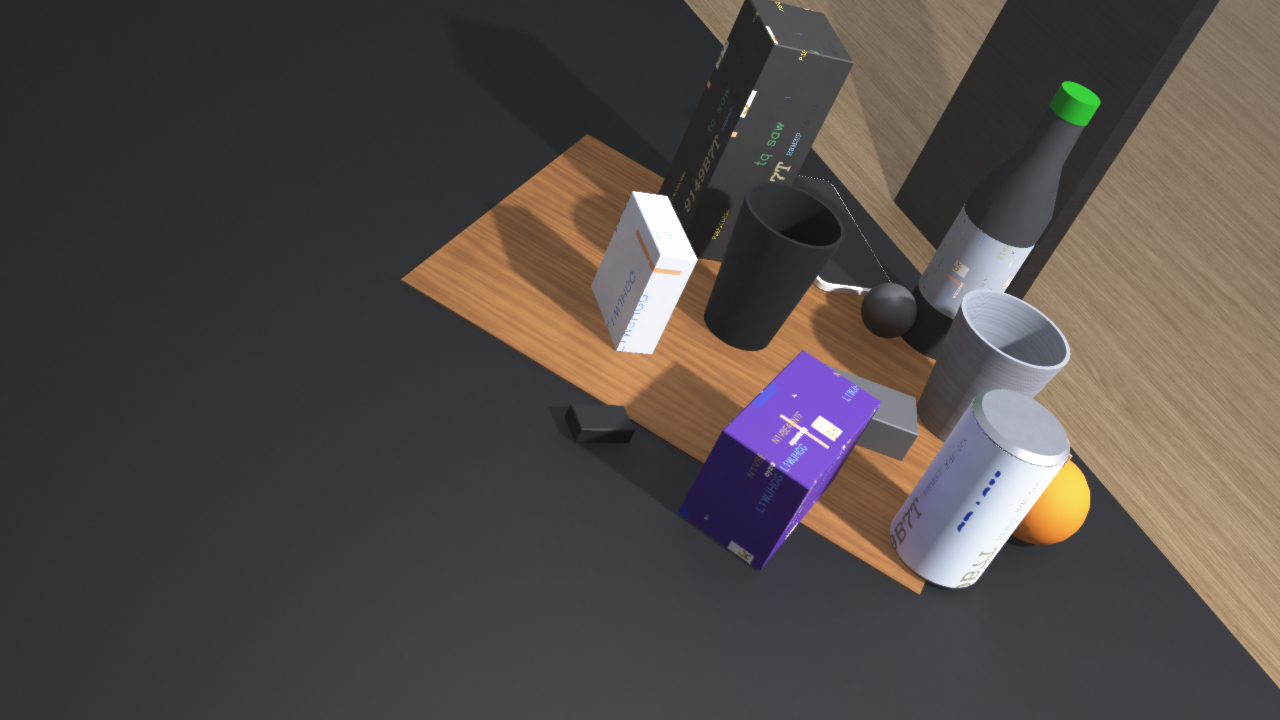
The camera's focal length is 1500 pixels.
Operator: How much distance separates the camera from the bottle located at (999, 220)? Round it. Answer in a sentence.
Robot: From the lens, the bottle located at (999, 220) is about 109cm away.
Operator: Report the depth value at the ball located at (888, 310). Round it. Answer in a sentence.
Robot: The estimated depth of the ball located at (888, 310) from the camera is 113cm.
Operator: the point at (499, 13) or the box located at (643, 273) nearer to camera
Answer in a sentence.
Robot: Looking at the point at (499, 13) and the box located at (643, 273), the camera sits closer to the box located at (643, 273).
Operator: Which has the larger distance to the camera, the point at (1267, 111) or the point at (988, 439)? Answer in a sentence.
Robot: Comparing the point at (988, 439) and the point at (1267, 111), the more distant object is the point at (1267, 111).
